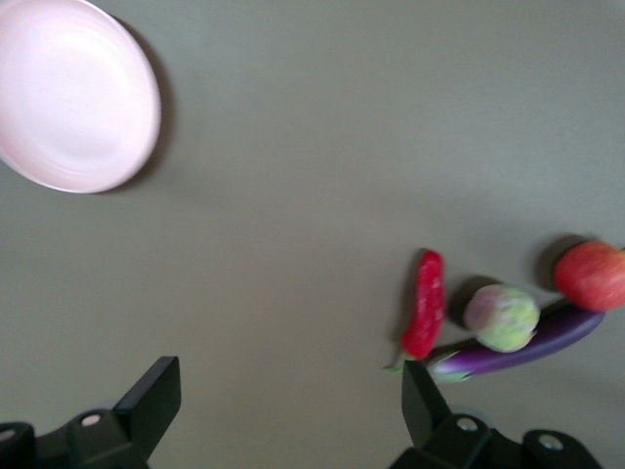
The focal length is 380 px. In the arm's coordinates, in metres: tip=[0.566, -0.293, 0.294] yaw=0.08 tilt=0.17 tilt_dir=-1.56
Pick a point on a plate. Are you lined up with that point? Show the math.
Plate: pixel (81, 100)
Where the gripper would land: (309, 225)
Gap right in the picture ≈ -0.246 m
Gap up in the picture ≈ 0.148 m
Picture right, in the arm's axes = (cos(yaw), sin(yaw)) = (cos(0.08), sin(0.08)) = (0.997, 0.080)
Picture up, in the arm's axes = (-sin(yaw), cos(yaw)) = (-0.080, 0.997)
Move = gap right × picture right + gap up × picture up = -0.246 × (0.997, 0.080) + 0.148 × (-0.080, 0.997) = (-0.257, 0.128) m
Goal = tip + move = (0.566, -0.293) + (-0.257, 0.128) = (0.309, -0.165) m
Length of the move = √((-0.257)² + 0.128²) = 0.287 m
Lined up (within 0.02 m)? 0.287 ≥ 0.02, so no
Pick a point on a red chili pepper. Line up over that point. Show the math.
Red chili pepper: pixel (420, 337)
Where the gripper would land: (309, 225)
Gap right in the picture ≈ 0.131 m
Gap up in the picture ≈ -0.132 m
Picture right, in the arm's axes = (cos(yaw), sin(yaw)) = (cos(0.08), sin(0.08)) = (0.997, 0.080)
Picture up, in the arm's axes = (-sin(yaw), cos(yaw)) = (-0.080, 0.997)
Move = gap right × picture right + gap up × picture up = 0.131 × (0.997, 0.080) + (-0.132) × (-0.080, 0.997) = (0.141, -0.121) m
Goal = tip + move = (0.566, -0.293) + (0.141, -0.121) = (0.707, -0.414) m
Length of the move = √(0.141² + (-0.121)²) = 0.186 m
Lined up to begin with (within 0.02 m)? 0.186 ≥ 0.02, so no
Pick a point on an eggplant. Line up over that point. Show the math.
Eggplant: pixel (571, 322)
Where the gripper would land: (309, 225)
Gap right in the picture ≈ 0.316 m
Gap up in the picture ≈ -0.120 m
Picture right, in the arm's axes = (cos(yaw), sin(yaw)) = (cos(0.08), sin(0.08)) = (0.997, 0.080)
Picture up, in the arm's axes = (-sin(yaw), cos(yaw)) = (-0.080, 0.997)
Move = gap right × picture right + gap up × picture up = 0.316 × (0.997, 0.080) + (-0.120) × (-0.080, 0.997) = (0.325, -0.094) m
Goal = tip + move = (0.566, -0.293) + (0.325, -0.094) = (0.891, -0.387) m
Length of the move = √(0.325² + (-0.094)²) = 0.338 m
Lined up to begin with (within 0.02 m)? 0.338 ≥ 0.02, so no
